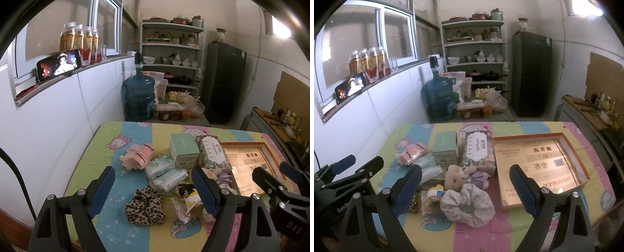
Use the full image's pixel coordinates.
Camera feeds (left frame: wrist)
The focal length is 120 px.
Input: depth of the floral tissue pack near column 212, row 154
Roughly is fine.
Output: 12 in
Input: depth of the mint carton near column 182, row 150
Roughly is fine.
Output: 12 in
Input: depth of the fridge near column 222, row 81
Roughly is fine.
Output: 60 in
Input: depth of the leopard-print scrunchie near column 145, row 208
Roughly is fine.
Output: 9 in
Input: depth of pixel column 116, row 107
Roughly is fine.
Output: 31 in
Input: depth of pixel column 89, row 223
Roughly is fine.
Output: 2 in
